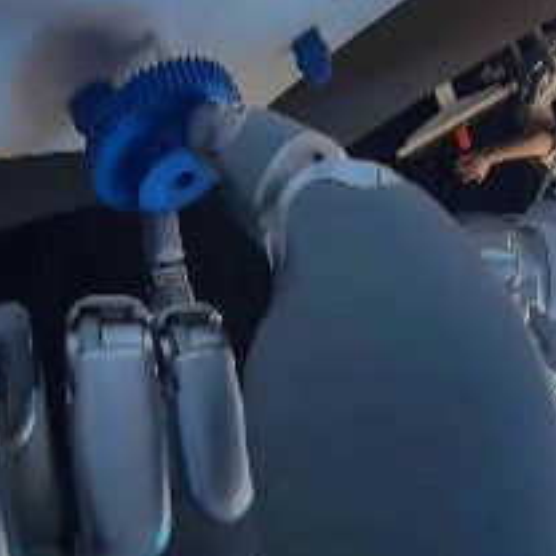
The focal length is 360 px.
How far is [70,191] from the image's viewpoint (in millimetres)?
224

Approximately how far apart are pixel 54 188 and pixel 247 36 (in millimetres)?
147

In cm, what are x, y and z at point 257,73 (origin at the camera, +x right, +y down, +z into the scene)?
(-1.2, -10.3, 21.2)

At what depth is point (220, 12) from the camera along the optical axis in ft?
0.454

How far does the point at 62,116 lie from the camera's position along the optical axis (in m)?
0.139

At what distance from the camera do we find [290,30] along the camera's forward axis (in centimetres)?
18.2

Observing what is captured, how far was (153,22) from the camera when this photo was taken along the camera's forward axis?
12.2 centimetres

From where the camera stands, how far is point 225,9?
138 mm

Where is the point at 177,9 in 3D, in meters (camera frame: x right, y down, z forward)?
(-0.038, -0.085, 0.122)

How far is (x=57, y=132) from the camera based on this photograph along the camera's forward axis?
14.8 cm

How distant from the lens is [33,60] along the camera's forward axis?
0.099 meters

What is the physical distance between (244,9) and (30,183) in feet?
0.476

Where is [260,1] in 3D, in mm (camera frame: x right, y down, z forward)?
(-7, -101, 145)

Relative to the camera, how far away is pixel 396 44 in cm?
28.5

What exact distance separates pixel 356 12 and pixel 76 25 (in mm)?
165
